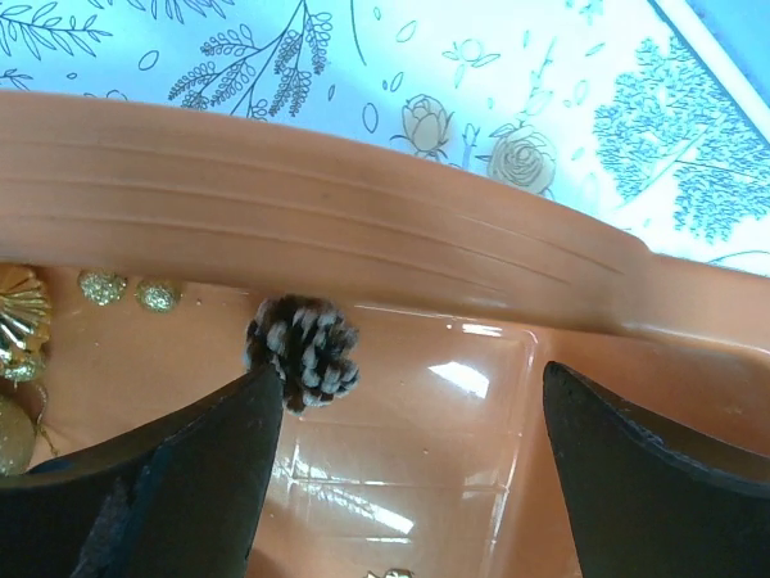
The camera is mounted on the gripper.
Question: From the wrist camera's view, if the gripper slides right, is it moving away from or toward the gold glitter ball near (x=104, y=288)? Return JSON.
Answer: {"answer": "away from"}

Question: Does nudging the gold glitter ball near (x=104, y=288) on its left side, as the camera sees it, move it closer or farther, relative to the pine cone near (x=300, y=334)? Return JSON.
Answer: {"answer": "closer"}

